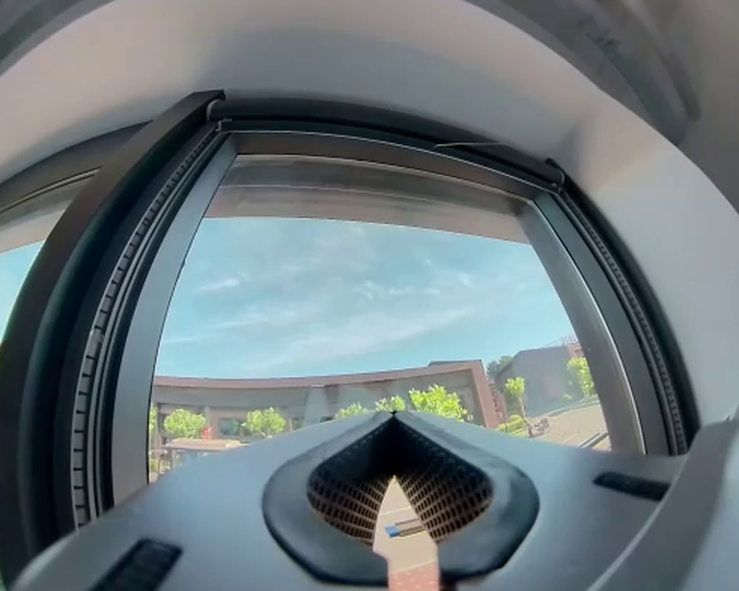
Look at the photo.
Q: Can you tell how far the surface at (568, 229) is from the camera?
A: 43.9 centimeters.
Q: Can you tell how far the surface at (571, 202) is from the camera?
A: 43.2 centimeters.
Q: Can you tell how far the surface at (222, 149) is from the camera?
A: 31.7 centimeters.
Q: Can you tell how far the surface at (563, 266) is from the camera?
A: 47.4 centimeters.
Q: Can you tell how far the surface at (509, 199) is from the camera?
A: 55.4 centimeters.
